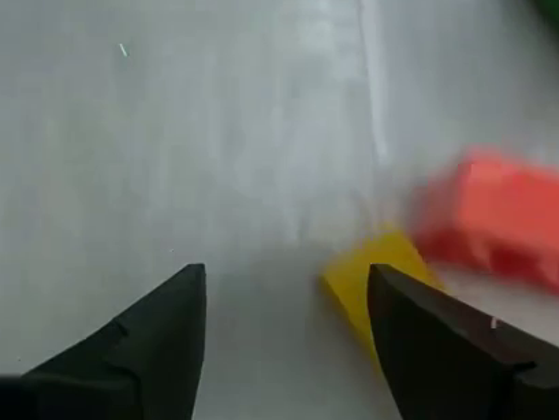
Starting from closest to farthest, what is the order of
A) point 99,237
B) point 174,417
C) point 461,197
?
point 174,417
point 461,197
point 99,237

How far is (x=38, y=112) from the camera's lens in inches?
5.66

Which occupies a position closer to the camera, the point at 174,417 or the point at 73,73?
the point at 174,417

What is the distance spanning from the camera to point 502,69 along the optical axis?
14.6 centimetres

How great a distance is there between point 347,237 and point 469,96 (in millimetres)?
59

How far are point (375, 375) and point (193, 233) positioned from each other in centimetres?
6.7

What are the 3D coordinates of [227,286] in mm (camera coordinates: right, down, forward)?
(-16, 23, 133)

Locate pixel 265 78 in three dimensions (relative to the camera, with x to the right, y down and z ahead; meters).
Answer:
(-0.005, -0.043, 0.146)

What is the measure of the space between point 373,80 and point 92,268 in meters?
0.107

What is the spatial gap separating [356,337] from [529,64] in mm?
100

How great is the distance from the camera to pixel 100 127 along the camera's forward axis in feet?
0.468

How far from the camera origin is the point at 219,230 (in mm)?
136

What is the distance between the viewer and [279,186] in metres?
0.139

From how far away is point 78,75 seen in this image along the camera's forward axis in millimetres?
146

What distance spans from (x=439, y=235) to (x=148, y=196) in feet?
0.282

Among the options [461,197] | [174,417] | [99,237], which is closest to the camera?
[174,417]

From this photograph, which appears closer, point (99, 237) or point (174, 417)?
point (174, 417)

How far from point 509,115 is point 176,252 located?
0.361 ft

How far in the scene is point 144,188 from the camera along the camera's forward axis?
0.456ft

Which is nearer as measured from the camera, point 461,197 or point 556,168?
point 461,197

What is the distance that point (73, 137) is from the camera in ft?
0.467

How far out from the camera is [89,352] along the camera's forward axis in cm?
6.2

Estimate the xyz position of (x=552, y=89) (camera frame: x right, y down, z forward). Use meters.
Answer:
(0.084, -0.037, 0.144)
